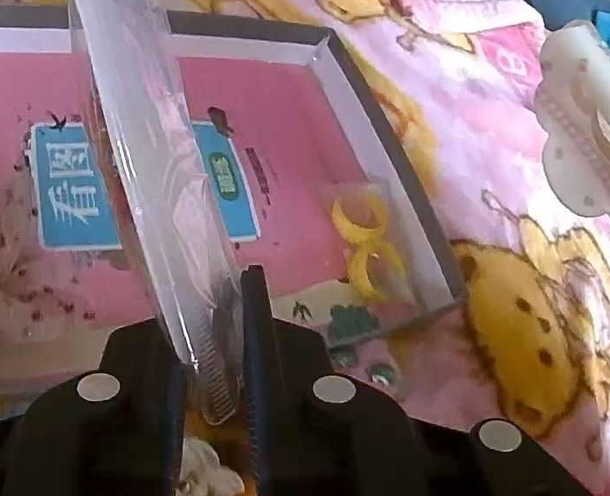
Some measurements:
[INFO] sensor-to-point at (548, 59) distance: 5.7 inches
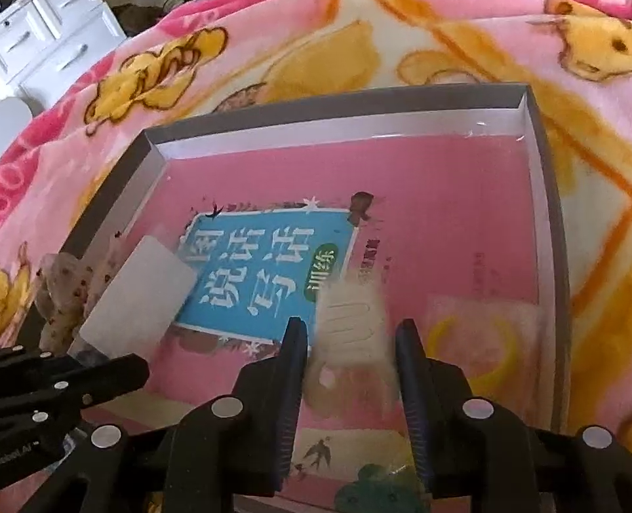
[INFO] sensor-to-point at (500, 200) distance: 7.8 inches
